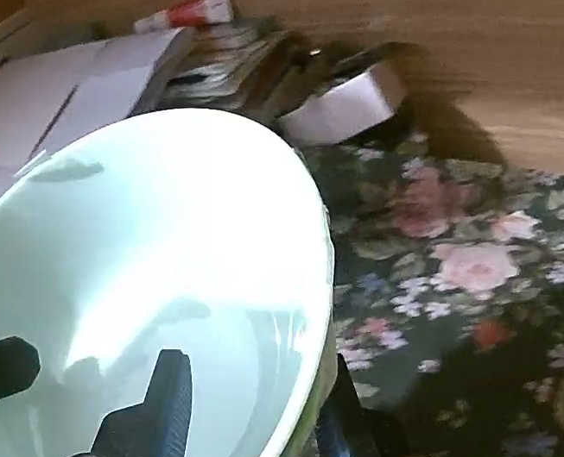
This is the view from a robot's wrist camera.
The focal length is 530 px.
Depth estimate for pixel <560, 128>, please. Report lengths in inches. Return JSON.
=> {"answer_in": 13.8}
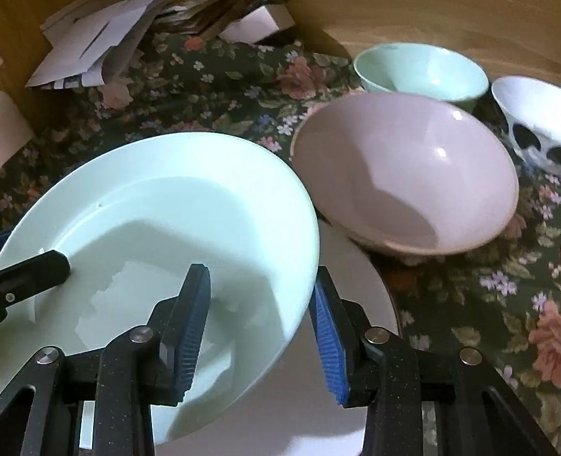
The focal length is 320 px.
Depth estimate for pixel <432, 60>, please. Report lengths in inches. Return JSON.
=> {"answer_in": 12.2}
